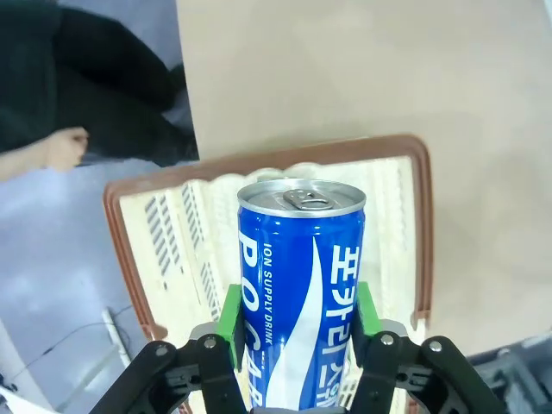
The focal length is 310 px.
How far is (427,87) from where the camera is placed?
355 mm

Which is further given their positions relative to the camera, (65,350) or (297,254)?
(65,350)

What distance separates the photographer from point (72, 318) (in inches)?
63.82

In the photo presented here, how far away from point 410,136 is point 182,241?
0.269 meters

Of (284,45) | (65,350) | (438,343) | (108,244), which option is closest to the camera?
(438,343)

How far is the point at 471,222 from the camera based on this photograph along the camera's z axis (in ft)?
1.270

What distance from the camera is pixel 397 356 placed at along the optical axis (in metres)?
0.089

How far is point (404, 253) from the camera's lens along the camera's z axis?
26.6 centimetres

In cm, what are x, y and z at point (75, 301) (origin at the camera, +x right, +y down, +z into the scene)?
(-121.3, 54.0, 158.2)

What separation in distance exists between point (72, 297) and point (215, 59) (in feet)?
5.930

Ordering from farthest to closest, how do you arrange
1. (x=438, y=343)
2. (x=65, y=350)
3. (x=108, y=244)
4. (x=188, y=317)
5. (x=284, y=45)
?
(x=65, y=350) → (x=108, y=244) → (x=284, y=45) → (x=188, y=317) → (x=438, y=343)

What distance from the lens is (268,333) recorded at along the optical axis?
0.382 feet

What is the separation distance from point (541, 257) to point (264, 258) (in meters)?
0.522

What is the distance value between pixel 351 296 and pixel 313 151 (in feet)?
0.373

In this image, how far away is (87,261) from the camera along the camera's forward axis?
4.893 feet

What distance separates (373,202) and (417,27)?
9.85 inches

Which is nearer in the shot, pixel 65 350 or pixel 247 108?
pixel 247 108

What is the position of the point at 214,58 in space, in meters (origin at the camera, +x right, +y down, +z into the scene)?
(-0.083, -0.211, 0.387)

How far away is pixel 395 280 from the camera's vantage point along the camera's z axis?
32.0cm

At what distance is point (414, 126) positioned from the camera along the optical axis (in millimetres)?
371

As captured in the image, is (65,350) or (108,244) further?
(65,350)

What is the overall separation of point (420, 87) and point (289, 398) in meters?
0.387

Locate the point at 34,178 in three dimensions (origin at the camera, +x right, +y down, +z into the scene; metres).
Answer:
(-1.379, -0.194, 1.418)
